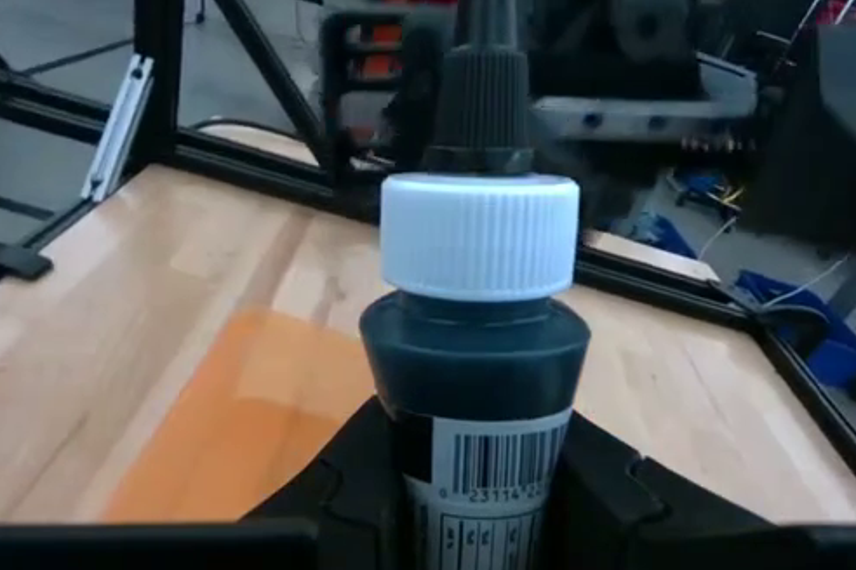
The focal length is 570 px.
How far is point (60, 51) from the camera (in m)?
2.783
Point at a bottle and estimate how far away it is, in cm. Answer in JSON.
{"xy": [474, 341], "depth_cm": 7.3}
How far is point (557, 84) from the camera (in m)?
0.167
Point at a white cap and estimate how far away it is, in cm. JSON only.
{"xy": [481, 231], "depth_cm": 7.1}
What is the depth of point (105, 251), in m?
0.458
